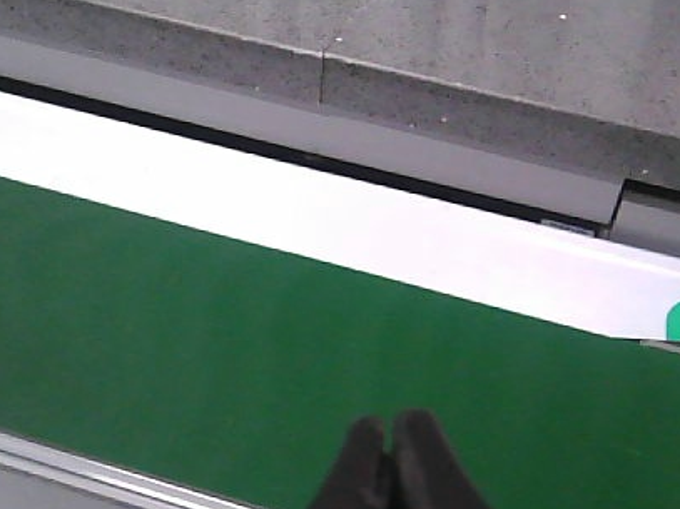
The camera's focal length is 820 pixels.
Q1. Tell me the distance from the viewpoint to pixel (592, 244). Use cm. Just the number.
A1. 57.1

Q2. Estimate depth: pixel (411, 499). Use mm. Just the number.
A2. 90

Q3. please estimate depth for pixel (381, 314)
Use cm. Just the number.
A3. 40.0

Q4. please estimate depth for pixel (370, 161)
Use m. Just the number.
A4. 0.605

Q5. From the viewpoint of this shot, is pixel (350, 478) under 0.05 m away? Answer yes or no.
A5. no

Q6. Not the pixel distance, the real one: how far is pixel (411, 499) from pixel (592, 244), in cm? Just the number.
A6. 51.2

